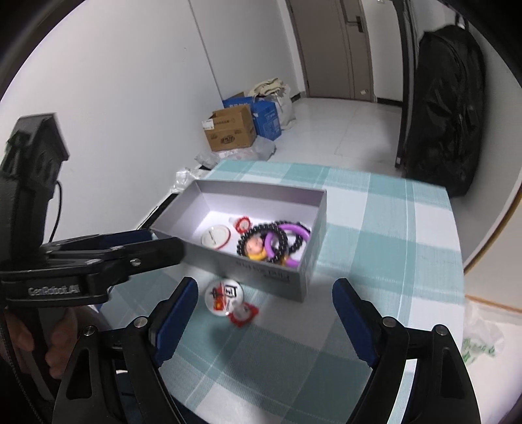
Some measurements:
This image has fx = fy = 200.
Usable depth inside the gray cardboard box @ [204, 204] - 5.9 centimeters
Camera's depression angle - 42 degrees
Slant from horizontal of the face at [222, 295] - 6 degrees
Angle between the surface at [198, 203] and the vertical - 0 degrees
